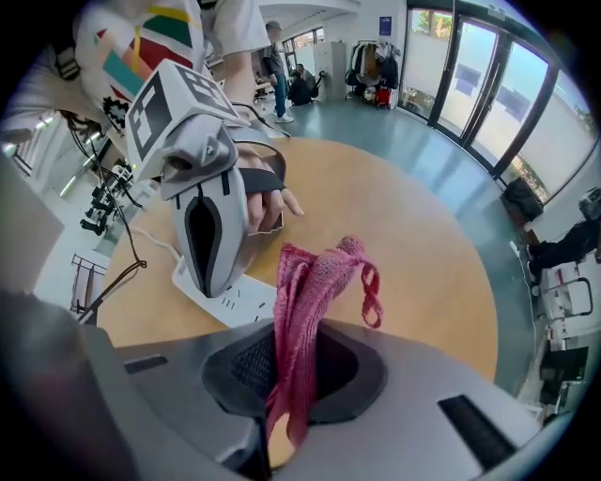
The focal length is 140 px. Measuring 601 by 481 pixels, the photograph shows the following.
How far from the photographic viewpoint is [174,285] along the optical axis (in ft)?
0.773

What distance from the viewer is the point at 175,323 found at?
0.198 metres

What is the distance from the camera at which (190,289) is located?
0.221 meters

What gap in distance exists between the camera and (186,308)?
213 mm

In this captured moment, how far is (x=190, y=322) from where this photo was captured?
0.201m

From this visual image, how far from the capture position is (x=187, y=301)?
0.723 feet
